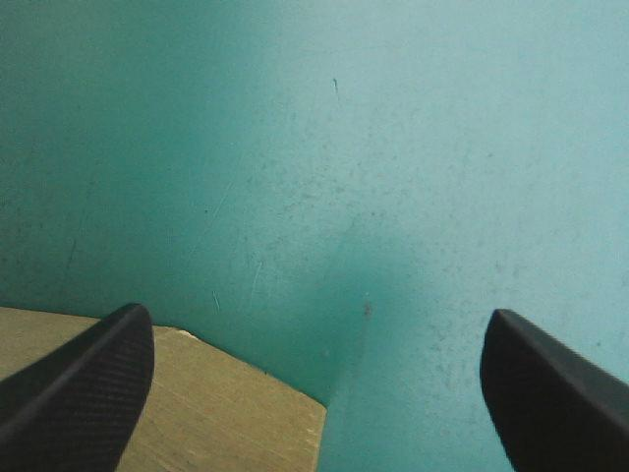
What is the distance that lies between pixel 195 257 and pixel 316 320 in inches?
3.42

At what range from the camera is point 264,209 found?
0.31 m

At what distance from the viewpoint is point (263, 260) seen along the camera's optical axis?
30.5 cm

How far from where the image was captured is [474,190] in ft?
0.97

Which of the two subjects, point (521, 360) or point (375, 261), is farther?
point (375, 261)

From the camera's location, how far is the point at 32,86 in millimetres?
330

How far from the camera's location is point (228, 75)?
0.32m

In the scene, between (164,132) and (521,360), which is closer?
(521,360)

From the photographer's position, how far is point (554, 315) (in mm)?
285

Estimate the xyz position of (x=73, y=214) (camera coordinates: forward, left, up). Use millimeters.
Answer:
(320, 157, -1)

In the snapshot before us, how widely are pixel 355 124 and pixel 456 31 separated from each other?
0.09 m

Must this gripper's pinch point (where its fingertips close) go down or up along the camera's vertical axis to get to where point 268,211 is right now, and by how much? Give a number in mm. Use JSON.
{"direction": "up", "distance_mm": 33}

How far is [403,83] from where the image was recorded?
30.6 cm

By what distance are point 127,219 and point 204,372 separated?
0.11 metres

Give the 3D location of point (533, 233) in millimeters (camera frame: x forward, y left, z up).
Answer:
(290, -130, -12)

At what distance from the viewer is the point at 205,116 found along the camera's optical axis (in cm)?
31.6

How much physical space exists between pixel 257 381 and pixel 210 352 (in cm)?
3.4

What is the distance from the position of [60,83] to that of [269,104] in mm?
143

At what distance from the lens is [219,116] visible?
0.32 metres

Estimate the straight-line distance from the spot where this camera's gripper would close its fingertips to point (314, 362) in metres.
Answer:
0.18

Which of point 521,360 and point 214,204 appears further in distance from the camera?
point 214,204

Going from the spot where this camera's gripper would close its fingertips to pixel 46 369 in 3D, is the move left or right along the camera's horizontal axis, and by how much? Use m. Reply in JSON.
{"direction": "left", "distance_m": 0.049}

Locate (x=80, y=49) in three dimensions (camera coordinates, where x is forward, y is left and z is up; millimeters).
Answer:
(329, 157, 110)

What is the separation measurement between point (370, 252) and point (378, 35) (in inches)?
5.41

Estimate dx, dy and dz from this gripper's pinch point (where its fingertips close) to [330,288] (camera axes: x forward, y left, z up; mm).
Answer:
(177, -9, -14)
